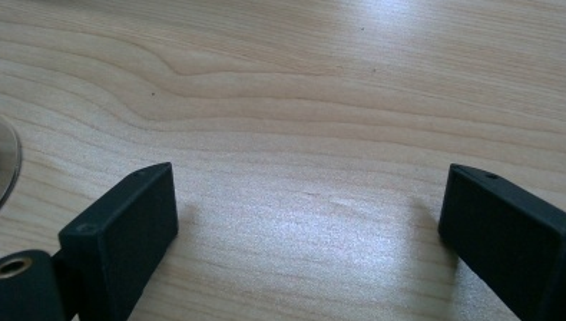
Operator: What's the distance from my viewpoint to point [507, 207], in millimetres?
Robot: 65 millimetres
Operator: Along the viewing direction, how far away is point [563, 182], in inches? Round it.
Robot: 4 inches
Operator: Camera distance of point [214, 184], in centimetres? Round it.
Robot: 11 centimetres
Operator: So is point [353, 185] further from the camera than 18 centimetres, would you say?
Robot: Nope
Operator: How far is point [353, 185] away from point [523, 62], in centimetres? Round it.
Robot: 10 centimetres
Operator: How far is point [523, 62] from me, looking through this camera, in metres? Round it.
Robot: 0.14 metres
